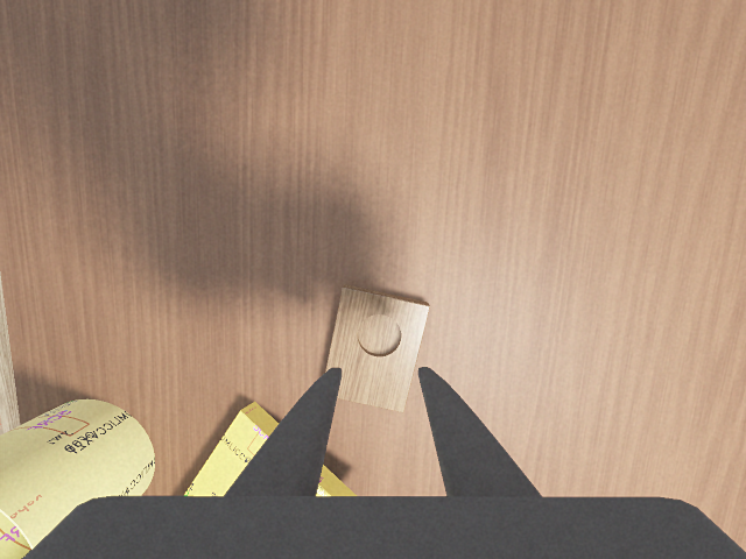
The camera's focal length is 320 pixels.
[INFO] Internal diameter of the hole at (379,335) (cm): 2.7cm
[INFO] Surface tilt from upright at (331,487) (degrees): 1°
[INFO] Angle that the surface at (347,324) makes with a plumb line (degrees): 90°
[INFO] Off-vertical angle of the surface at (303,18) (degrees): 90°
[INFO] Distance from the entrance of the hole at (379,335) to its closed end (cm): 0.5cm
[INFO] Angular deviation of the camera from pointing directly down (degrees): 9°
